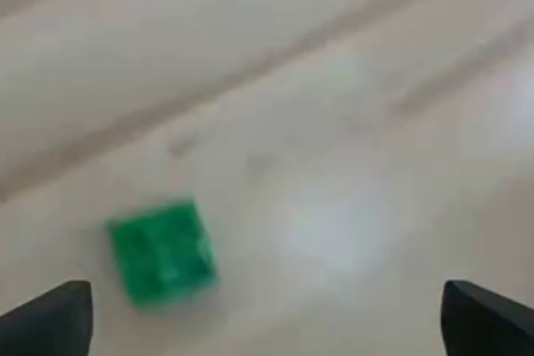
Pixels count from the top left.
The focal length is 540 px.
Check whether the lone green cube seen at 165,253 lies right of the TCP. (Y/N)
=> N
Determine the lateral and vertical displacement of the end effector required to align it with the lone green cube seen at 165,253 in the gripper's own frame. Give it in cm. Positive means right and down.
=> [-3.1, 2.4]
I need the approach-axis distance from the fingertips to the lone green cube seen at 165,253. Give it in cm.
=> 8.1
